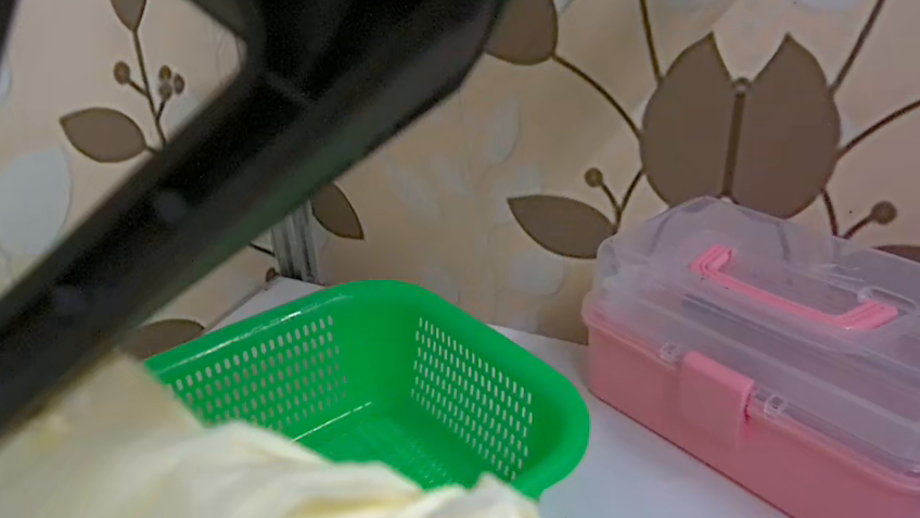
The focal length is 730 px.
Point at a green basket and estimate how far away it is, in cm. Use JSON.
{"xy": [363, 370], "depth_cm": 59.3}
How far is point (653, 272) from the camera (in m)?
0.532
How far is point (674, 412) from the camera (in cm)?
52.4
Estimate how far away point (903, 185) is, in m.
0.541
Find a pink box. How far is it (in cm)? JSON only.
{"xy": [826, 365], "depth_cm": 43.5}
